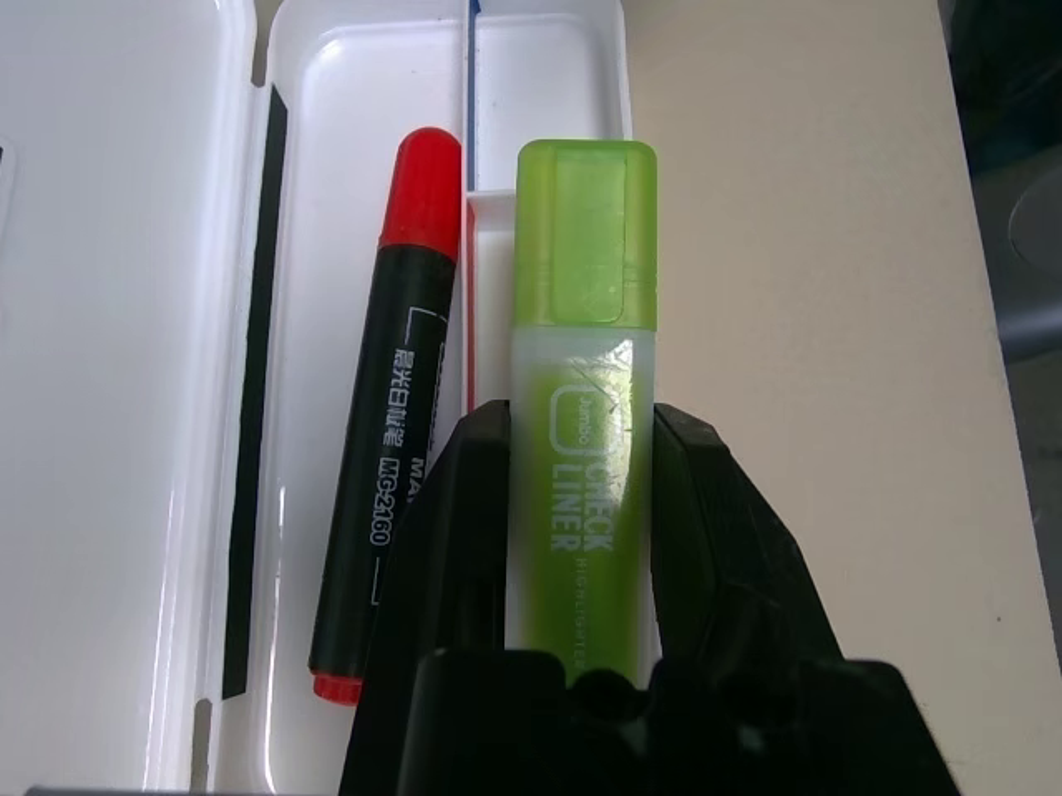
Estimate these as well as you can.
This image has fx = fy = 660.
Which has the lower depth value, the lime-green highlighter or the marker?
The lime-green highlighter.
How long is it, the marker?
About 4.9 inches.
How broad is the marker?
About 0.7 inches.
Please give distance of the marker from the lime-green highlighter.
About 1.9 inches.
